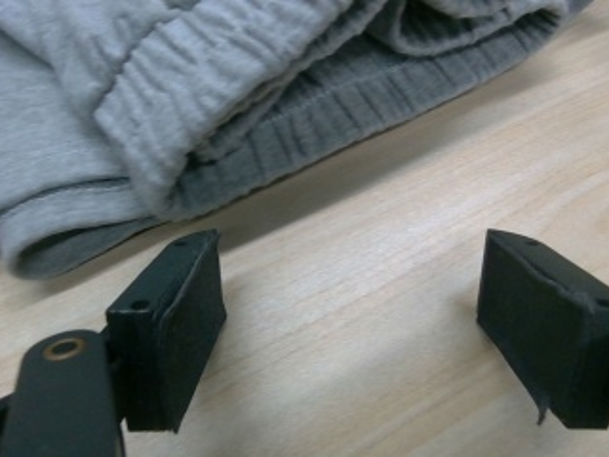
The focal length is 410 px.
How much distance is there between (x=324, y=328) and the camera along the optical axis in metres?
0.106

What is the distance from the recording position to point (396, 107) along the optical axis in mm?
129

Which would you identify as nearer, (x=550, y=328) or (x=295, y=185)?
(x=550, y=328)

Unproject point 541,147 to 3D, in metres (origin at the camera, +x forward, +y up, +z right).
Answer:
(0.134, 0.027, 0.079)

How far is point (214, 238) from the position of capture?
90 mm

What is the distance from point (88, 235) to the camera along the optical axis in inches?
4.35

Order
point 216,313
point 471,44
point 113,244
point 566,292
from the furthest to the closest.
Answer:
point 471,44
point 113,244
point 216,313
point 566,292

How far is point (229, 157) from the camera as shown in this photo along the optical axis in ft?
0.378

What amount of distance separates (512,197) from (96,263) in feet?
0.405

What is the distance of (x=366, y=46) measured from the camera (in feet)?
0.447

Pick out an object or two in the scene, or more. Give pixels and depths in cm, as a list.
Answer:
- garment (200,96): 9.6 cm

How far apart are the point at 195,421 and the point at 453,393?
6.1 cm

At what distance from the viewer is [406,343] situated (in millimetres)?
103

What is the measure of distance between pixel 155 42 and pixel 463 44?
9.6cm

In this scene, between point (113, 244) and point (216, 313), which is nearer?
point (216, 313)

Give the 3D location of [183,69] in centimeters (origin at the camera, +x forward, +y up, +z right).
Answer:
(10.2, 3.9, -2.9)

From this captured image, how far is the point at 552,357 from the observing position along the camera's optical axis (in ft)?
0.211

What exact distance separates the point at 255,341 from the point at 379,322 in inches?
1.25
